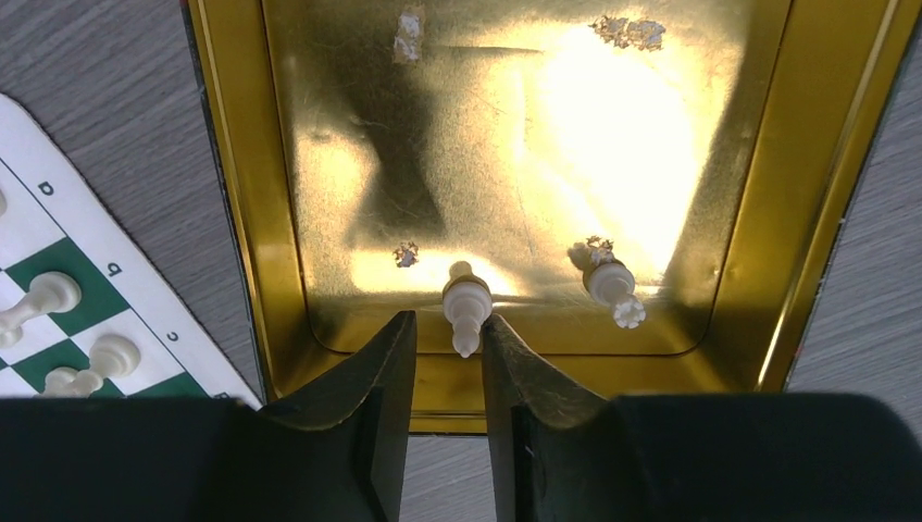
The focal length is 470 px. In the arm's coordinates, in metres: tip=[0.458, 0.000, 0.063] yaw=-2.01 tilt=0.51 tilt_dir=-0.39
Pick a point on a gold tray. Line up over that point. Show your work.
Gold tray: pixel (667, 135)
Where the gripper would land: (450, 272)
Offset right in the picture ≈ 0.077 m
Offset up in the picture ≈ 0.054 m
Picture right, in the arm's axes = (cos(yaw), sin(yaw)) = (cos(-2.01), sin(-2.01)) = (-0.425, -0.905)
Picture up, in the arm's axes = (-sin(yaw), cos(yaw)) = (0.905, -0.425)
Move = offset right × picture right + offset up × picture up = 0.077 × (-0.425, -0.905) + 0.054 × (0.905, -0.425) = (0.016, -0.093) m
Target = tip + move = (0.458, 0.000) + (0.016, -0.093) = (0.474, -0.093) m
Distance to move = √(0.016² + (-0.093)²) = 0.094 m
Lined up before the move (within 0.02 m)? 0.094 ≥ 0.02, so no
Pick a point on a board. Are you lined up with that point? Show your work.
Board: pixel (62, 236)
Where the gripper would land: (450, 272)
Offset right in the picture ≈ -0.157 m
Offset up in the picture ≈ 0.015 m
Picture right, in the arm's axes = (cos(yaw), sin(yaw)) = (cos(-2.01), sin(-2.01)) = (-0.425, -0.905)
Picture up, in the arm's axes = (-sin(yaw), cos(yaw)) = (0.905, -0.425)
Move = offset right × picture right + offset up × picture up = -0.157 × (-0.425, -0.905) + 0.015 × (0.905, -0.425) = (0.080, 0.136) m
Target = tip + move = (0.458, 0.000) + (0.080, 0.136) = (0.538, 0.136) m
Distance to move = √(0.080² + 0.136²) = 0.158 m
Lined up (within 0.02 m)? 0.158 ≥ 0.02, so no
